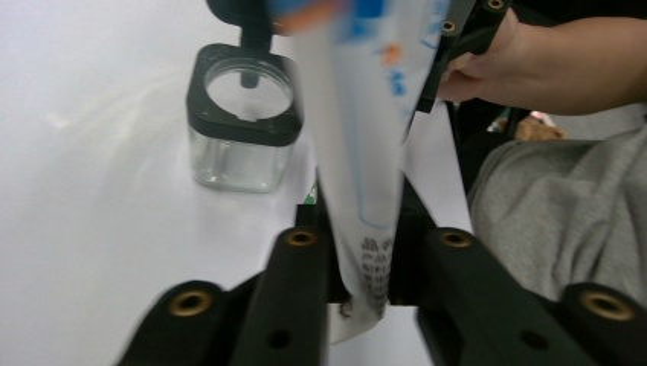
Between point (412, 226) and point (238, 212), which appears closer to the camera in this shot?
point (412, 226)

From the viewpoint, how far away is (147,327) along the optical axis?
54mm

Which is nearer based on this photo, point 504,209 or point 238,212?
point 238,212

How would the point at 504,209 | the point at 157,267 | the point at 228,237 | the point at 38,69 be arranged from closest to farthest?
1. the point at 157,267
2. the point at 228,237
3. the point at 38,69
4. the point at 504,209

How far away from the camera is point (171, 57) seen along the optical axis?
12.60 inches

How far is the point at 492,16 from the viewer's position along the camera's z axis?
125mm

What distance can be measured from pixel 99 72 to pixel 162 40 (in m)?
0.07

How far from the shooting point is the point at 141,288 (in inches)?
8.17

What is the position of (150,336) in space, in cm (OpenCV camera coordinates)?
(-2.7, 2.5, 5.2)

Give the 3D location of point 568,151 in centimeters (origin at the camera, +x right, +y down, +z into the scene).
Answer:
(27.9, -3.5, 37.0)

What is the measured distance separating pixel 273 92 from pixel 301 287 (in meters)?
0.30

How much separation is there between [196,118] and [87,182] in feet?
0.36

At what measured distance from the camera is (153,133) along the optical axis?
0.885 ft

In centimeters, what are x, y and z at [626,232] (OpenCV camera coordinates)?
(22.7, 3.8, 24.4)

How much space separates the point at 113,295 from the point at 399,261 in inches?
7.76

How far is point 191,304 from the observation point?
2.41 inches

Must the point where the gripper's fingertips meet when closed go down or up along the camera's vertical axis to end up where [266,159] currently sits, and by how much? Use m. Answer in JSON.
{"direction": "up", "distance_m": 0.024}

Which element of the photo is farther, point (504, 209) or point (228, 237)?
point (504, 209)

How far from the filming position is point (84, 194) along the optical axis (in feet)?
0.75

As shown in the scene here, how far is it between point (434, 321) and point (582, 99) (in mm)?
314

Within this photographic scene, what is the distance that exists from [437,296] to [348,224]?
23mm

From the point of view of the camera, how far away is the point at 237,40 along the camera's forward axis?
36.0 centimetres

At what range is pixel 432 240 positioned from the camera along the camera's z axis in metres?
0.07

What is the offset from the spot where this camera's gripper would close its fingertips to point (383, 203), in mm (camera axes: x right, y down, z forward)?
(2, -2, -44)

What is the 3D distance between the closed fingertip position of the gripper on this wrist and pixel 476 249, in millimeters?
49

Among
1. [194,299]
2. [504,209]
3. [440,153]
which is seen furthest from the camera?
[440,153]

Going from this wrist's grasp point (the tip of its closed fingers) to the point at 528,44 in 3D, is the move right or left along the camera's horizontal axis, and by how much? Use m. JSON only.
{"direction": "right", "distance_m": 0.137}
